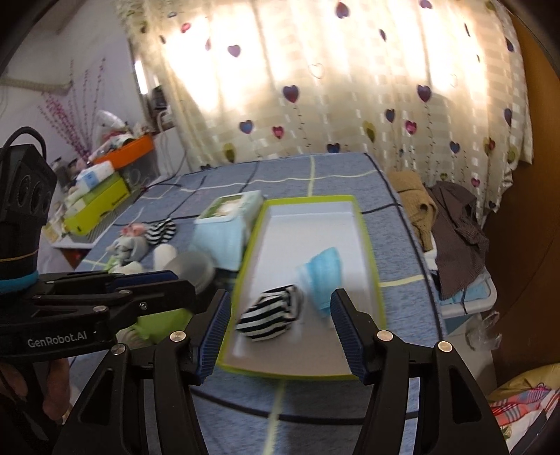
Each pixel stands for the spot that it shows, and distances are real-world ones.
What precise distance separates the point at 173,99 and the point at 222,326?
759 mm

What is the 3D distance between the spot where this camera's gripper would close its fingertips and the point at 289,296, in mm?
92

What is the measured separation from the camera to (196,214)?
0.46m

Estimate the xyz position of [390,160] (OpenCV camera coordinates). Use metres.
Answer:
(0.376, -0.261, 0.624)

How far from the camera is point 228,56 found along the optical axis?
1.598 ft

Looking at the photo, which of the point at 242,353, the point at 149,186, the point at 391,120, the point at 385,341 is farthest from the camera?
the point at 149,186

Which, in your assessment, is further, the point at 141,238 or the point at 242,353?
the point at 141,238

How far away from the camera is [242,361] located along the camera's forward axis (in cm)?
19.5

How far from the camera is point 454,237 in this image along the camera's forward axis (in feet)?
1.69

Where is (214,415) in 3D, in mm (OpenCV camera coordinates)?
(-63, 172, 149)

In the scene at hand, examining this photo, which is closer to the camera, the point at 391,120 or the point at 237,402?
the point at 237,402

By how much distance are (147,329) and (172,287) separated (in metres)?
0.11

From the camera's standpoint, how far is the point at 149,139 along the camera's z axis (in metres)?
0.74

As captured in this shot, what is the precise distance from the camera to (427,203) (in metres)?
0.43

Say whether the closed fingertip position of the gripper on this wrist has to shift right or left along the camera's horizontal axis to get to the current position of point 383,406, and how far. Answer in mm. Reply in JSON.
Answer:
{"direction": "right", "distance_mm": 28}

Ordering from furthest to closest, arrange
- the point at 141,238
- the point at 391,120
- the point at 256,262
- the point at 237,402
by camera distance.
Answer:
1. the point at 391,120
2. the point at 141,238
3. the point at 256,262
4. the point at 237,402

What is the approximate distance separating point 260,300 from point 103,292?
0.15 metres

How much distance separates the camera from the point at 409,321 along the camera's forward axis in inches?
7.41

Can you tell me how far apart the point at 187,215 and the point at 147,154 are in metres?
0.58

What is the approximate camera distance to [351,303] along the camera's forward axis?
0.10 metres

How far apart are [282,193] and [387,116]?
426mm

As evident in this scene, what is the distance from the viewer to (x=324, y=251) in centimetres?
25.1

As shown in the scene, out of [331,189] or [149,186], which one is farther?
[149,186]

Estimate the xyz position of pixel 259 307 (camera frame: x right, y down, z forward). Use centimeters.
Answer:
(-2.0, 7.1, 21.1)

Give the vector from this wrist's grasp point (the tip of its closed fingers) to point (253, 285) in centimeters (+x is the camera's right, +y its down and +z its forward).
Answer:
(-3.5, 2.4, 14.3)

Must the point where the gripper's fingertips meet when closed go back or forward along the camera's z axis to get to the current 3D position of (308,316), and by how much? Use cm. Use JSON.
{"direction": "forward", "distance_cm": 9.7}

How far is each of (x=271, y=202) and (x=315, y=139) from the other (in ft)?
1.36
